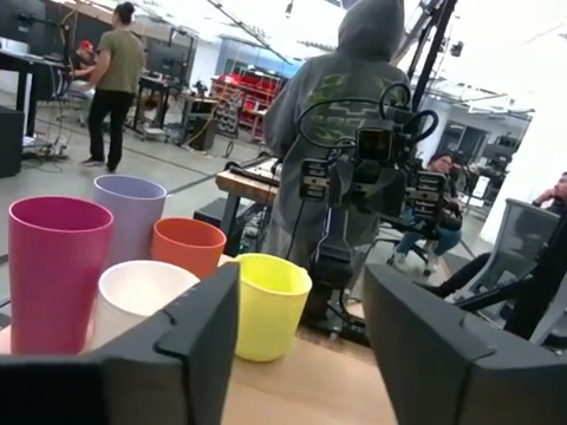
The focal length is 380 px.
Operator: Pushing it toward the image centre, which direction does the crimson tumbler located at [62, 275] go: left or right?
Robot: Right.
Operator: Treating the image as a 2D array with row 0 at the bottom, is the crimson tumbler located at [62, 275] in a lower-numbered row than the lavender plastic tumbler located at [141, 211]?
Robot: Yes.
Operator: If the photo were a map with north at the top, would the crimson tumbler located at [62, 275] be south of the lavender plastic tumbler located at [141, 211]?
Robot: Yes.
